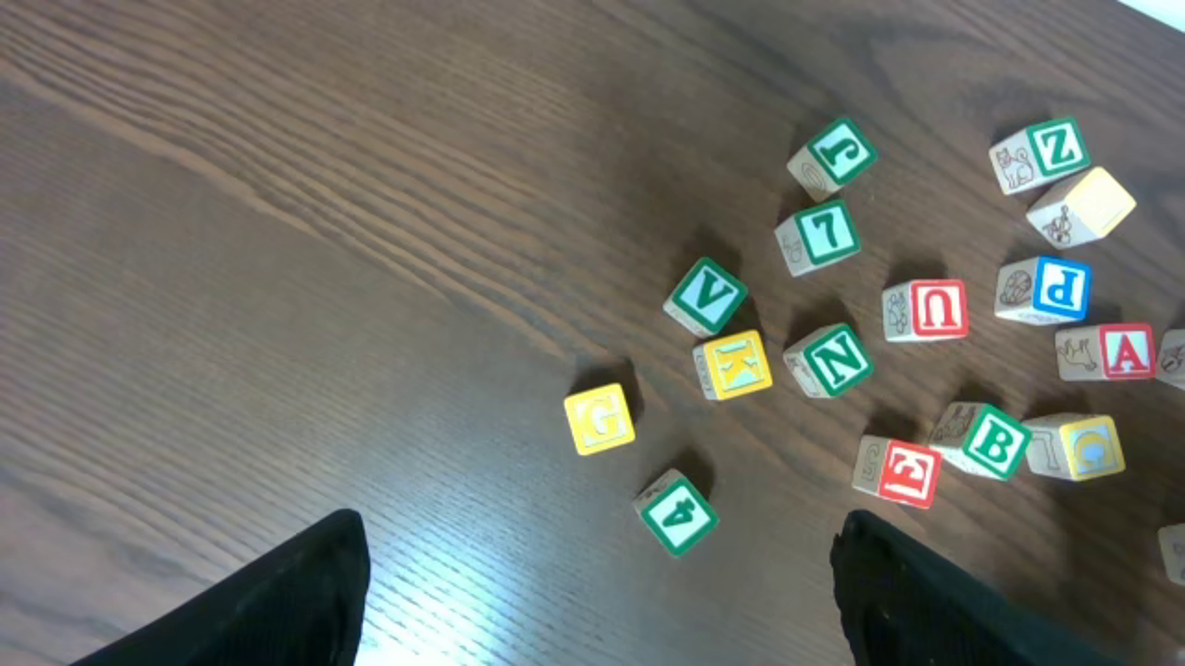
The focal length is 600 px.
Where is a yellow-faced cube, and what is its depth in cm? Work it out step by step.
Pixel: (598, 419)
Endpoints: (570, 428), (629, 411)
Size in pixels = √((629 - 570)² + (428 - 411)²) = 61 px
True size ≈ 3.1 cm
Depth = focal length × true size / size in pixels = 600 × 3.1 / 61 = 30.5 cm
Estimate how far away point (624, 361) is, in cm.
33.7
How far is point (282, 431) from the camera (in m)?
0.33
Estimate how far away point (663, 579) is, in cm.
32.7
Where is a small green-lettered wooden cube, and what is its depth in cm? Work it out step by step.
Pixel: (817, 234)
Endpoints: (781, 250), (853, 224)
Size in pixels = √((853 - 781)² + (250 - 224)²) = 77 px
True size ≈ 3.9 cm
Depth = focal length × true size / size in pixels = 600 × 3.9 / 77 = 30.4 cm
